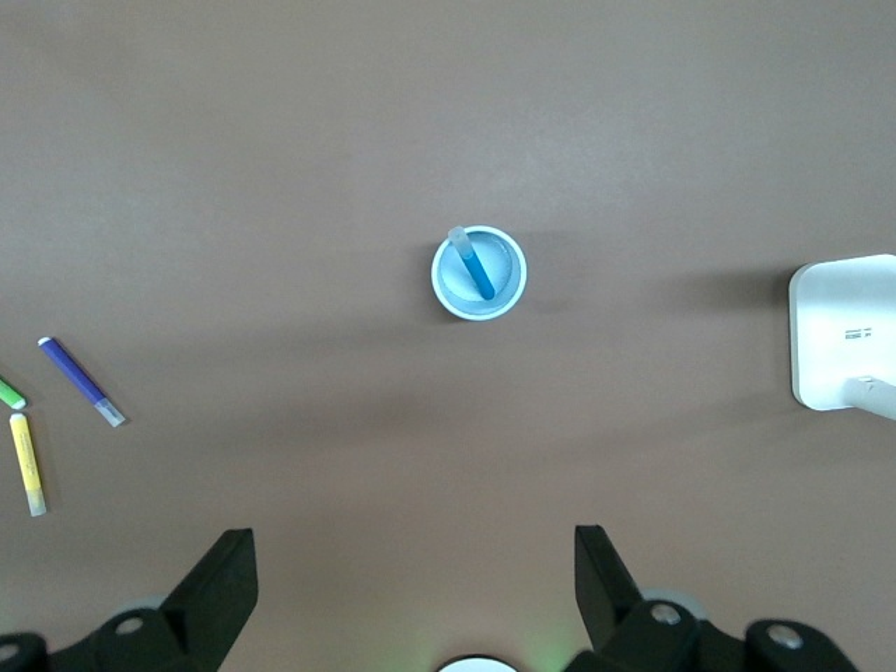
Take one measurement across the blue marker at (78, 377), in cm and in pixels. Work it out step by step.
Physical size ≈ 13.2 cm
Edge pixels: (42, 337), (119, 423)
Size in the image = √((119 − 42)² + (423 − 337)²) = 115 px
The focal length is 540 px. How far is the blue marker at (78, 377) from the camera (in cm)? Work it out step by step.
Distance = focal length × physical size ÷ size in the image = 540 × 13.2 ÷ 115 = 62.0 cm
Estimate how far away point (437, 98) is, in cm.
57.8
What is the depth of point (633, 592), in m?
0.115
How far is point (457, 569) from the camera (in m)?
0.680
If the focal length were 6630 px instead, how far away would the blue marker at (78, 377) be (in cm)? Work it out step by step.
Distance = focal length × physical size ÷ size in the image = 6630 × 13.2 ÷ 115 = 761.0 cm
